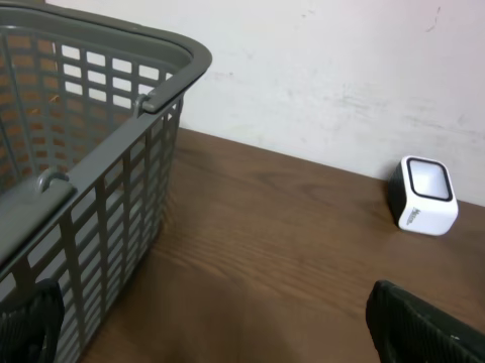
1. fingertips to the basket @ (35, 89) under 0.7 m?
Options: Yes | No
Yes
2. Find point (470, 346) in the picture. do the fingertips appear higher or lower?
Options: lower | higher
higher
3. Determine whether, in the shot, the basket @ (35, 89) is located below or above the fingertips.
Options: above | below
above
